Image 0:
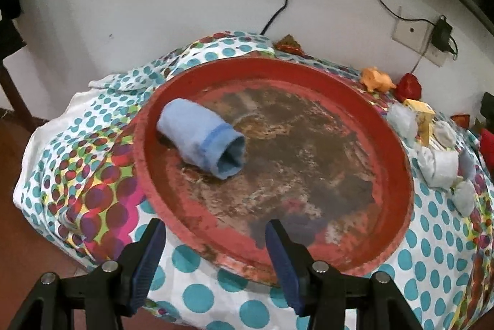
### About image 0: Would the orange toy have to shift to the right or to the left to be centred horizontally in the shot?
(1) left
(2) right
(1)

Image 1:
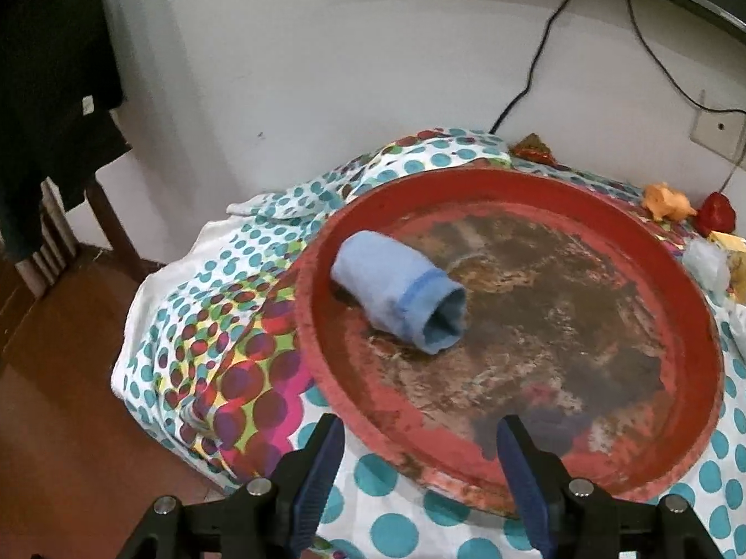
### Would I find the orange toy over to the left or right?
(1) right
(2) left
(1)

